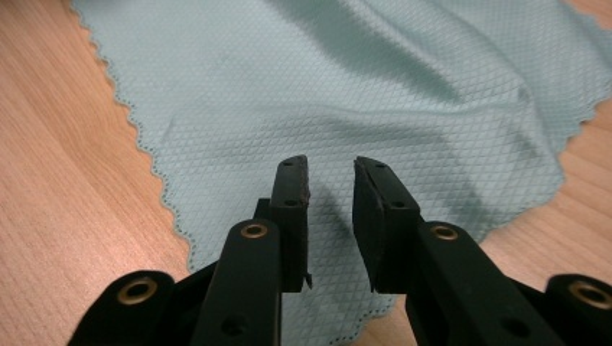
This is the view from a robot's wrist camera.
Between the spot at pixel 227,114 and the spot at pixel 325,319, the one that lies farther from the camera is the spot at pixel 227,114.
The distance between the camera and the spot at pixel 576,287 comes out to 5.7 cm.
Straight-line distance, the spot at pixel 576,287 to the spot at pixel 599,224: 8.8 cm.
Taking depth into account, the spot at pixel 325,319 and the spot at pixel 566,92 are 14.8 cm apart.
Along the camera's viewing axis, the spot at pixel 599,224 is 11.8 cm out.
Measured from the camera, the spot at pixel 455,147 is 11.3 cm away.
